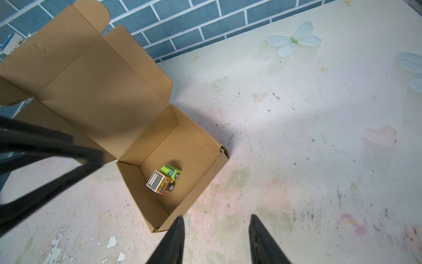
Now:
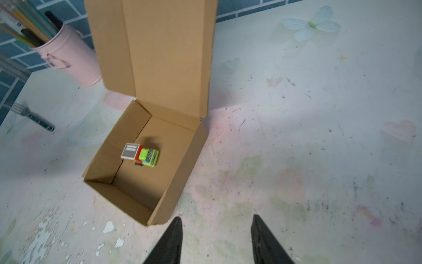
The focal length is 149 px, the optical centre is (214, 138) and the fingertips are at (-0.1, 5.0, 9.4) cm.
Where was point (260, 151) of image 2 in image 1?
[248, 164]
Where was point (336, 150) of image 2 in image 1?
[320, 159]
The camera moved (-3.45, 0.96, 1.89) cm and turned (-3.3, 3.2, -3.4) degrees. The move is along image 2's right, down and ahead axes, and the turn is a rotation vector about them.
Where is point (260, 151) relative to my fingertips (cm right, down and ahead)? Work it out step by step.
Same point in image 1: (248, 164)
Lens distortion: small
Without the rotation = (248, 164) rotated by (3.3, -3.2, 3.4) degrees = (238, 157)
Disparity in x = 238 - 260 = -22 px
Pixels from centre = 238 - 214 = 24 px
Depth = (focal length · move right - pixels from centre · move ahead) / disparity = (149 · (-3.45) - 24 · 1.89) / (-22) = (-514.05 - 45.36) / (-22) = -559.41 / (-22) = 25.4 cm
Right of the camera = (x - centre x) · depth / focal length = (260 - 214) · 25.4 / 149 = 7.8 cm
Down from the camera = (y - centre y) · depth / focal length = (151 - 138) · 25.4 / 149 = 2.2 cm
From the fingertips = (right, down, depth) - fingertips = (7.8, 2.2, 25.4) - (-0.1, 5.0, 9.4) = (7.9, -2.8, 16.0) cm
If I closed now, would that point be between the fingertips? no
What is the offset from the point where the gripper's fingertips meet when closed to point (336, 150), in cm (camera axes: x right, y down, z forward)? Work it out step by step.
Same point in image 1: (320, 159)
Lens distortion: small
Without the rotation = (320, 159) rotated by (3.3, -3.2, 3.4) degrees = (306, 155)
Disparity in x = 306 - 336 = -30 px
Pixels from centre = 306 - 214 = 92 px
Depth = (focal length · move right - pixels from centre · move ahead) / disparity = (149 · (-3.45) - 92 · 1.89) / (-30) = (-514.05 - 173.88) / (-30) = -687.93 / (-30) = 22.9 cm
Right of the camera = (x - centre x) · depth / focal length = (336 - 214) · 22.9 / 149 = 18.8 cm
Down from the camera = (y - centre y) · depth / focal length = (150 - 138) · 22.9 / 149 = 1.8 cm
From the fingertips = (right, down, depth) - fingertips = (18.8, 1.8, 22.9) - (-0.1, 5.0, 9.4) = (18.9, -3.2, 13.5) cm
If I closed now, would that point be between the fingertips? no
